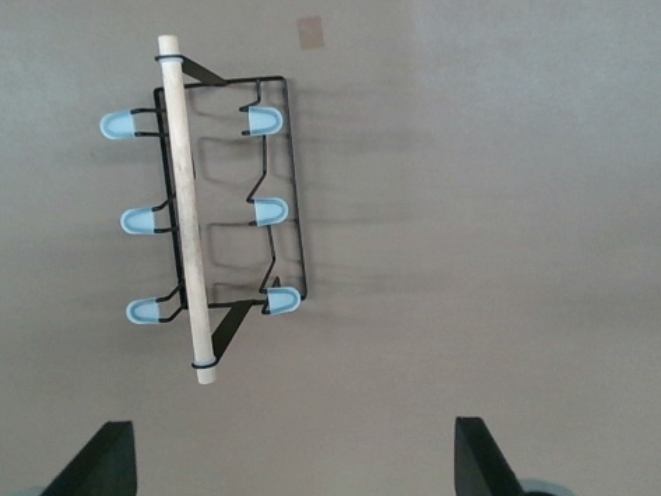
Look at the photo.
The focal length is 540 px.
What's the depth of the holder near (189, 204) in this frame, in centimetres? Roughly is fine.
39 cm

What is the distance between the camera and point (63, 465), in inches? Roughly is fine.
24 in

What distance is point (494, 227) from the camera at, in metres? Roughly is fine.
0.56 m

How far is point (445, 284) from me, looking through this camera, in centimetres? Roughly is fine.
57 cm

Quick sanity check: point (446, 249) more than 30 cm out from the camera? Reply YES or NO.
YES

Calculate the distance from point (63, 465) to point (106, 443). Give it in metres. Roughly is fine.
0.57 m

